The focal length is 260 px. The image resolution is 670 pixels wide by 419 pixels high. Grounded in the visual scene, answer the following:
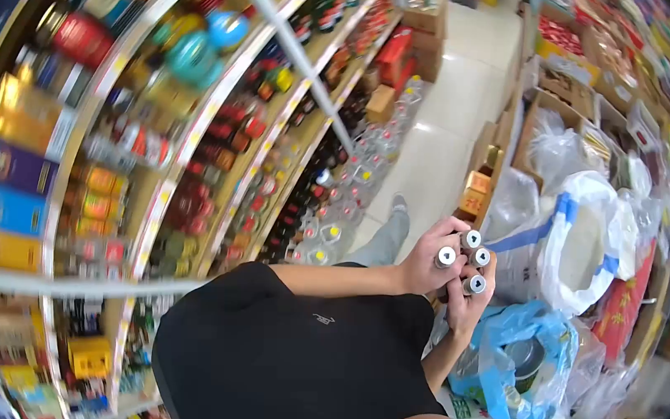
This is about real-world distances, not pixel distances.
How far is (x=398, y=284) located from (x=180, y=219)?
0.737 m

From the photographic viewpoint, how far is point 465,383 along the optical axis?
507 millimetres

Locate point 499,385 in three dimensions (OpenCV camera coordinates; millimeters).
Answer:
(356, 376, 368)

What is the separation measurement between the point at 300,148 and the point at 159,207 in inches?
28.27

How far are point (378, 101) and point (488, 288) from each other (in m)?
1.366

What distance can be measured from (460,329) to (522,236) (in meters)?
0.389

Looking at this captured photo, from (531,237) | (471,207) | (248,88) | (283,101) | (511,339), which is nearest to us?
(511,339)

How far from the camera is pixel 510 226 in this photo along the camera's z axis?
26.26 inches

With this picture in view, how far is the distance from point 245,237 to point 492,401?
1073 millimetres

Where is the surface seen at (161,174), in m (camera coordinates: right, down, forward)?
(-0.458, -0.093, 0.563)

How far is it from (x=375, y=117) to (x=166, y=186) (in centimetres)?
128.0

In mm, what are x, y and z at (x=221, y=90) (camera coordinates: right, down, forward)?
(-303, -320, 590)

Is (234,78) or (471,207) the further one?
(471,207)

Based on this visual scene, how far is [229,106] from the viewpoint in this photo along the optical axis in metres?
0.774

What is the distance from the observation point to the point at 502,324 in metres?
0.460

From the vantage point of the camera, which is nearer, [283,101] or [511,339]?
[511,339]

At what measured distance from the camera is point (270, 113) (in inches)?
34.68

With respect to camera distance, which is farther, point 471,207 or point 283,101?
point 471,207

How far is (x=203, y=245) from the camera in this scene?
0.846 meters

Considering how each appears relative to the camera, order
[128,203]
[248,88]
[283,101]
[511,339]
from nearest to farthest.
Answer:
1. [511,339]
2. [128,203]
3. [248,88]
4. [283,101]

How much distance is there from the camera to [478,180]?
1065 millimetres

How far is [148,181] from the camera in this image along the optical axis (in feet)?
1.865

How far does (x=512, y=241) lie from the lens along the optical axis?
610mm
